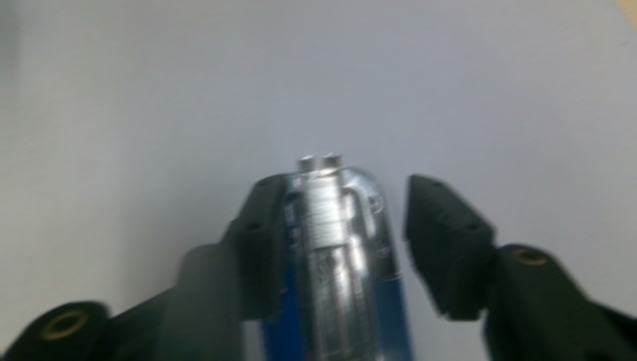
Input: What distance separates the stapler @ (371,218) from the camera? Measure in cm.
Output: about 12.7 cm
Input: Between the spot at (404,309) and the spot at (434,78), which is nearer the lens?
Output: the spot at (404,309)
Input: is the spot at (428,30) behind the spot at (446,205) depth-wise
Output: yes
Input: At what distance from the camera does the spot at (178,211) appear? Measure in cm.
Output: about 14.3 cm
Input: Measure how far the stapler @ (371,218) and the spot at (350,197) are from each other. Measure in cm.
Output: about 1.2 cm
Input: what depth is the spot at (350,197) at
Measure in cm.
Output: about 12.6 cm
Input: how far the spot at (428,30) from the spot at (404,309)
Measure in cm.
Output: about 14.9 cm
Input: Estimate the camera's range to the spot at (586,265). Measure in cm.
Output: about 14.2 cm
